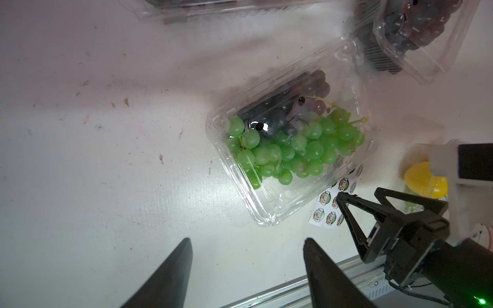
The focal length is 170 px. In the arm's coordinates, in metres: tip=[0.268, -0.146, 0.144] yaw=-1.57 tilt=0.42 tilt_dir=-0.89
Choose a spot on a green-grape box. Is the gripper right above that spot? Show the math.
Green-grape box: pixel (290, 139)
Spot straight below the gripper: (212, 170)
Gap right in the image ~ 0.080 m
Gap up in the image ~ 0.041 m
Image right, in the arm's axes = (cos(yaw), sin(yaw)) = (cos(-1.57), sin(-1.57)) = (0.001, -1.000)
Image up, in the arm's axes = (-sin(yaw), cos(yaw)) = (1.000, 0.001)
Move = gap right * image right + gap up * image up = 0.080 * (0.001, -1.000) + 0.041 * (1.000, 0.001) = (0.041, -0.080) m
Target = tip + move = (0.268, -0.146) + (0.041, -0.080) = (0.309, -0.226) m
Length of the move = sqrt(0.041**2 + (-0.080)**2) = 0.090 m
Lined up (within 0.02 m)? 0.090 >= 0.02, so no
